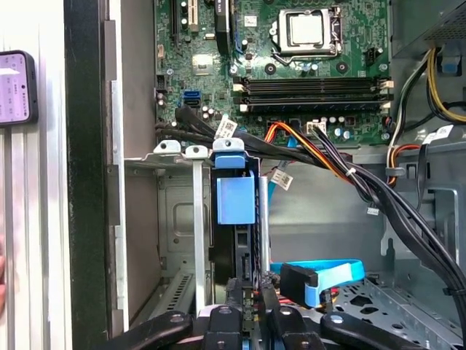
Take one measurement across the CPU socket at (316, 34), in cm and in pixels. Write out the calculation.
Actual size ≈ 7.3 cm
Opposite edges: (271, 37), (341, 33)
Size in the image = √((341 - 271)² + (37 - 33)²) = 70 px
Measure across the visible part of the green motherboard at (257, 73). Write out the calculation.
Actual size ≈ 24.3 cm
Opposite edges: (156, 73), (389, 73)
Size in the image = 389 - 156 = 233 px
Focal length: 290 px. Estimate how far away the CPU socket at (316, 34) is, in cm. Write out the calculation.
Distance = focal length · actual size / size in the image = 290 · 7.3 / 70 = 30.2 cm
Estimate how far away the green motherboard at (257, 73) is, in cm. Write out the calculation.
Distance = focal length · actual size / size in the image = 290 · 24.3 / 233 = 30.2 cm
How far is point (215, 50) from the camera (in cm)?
30.0
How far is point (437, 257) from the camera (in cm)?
19.1
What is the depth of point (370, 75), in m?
0.30
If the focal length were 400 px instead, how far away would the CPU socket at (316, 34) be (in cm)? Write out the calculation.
Distance = focal length · actual size / size in the image = 400 · 7.3 / 70 = 41.7 cm
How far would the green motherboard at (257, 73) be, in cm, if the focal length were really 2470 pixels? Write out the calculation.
Distance = focal length · actual size / size in the image = 2470 · 24.3 / 233 = 257.6 cm
